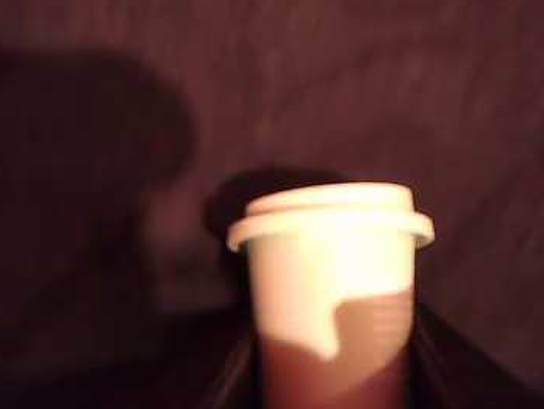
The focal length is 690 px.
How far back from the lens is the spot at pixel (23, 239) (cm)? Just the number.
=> 14.3
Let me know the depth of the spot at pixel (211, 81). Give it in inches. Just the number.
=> 6.3
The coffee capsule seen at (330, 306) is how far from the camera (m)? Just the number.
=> 0.105
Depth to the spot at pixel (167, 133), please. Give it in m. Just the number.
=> 0.154
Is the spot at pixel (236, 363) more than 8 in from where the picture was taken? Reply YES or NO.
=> NO
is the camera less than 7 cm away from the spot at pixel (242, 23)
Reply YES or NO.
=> NO
